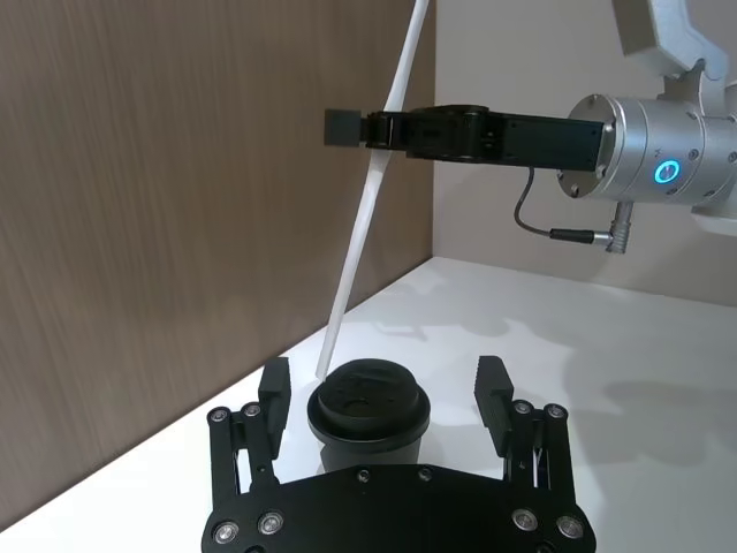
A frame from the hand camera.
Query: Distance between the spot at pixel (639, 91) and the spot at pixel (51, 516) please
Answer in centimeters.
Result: 85.1 cm
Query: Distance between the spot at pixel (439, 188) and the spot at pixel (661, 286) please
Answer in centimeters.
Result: 41.4 cm
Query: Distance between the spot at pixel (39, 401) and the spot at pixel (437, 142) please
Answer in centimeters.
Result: 36.5 cm
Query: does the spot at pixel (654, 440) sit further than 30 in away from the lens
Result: no
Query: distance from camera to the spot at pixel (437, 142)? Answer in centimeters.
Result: 21.3 cm
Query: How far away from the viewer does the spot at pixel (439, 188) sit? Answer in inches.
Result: 34.3 in
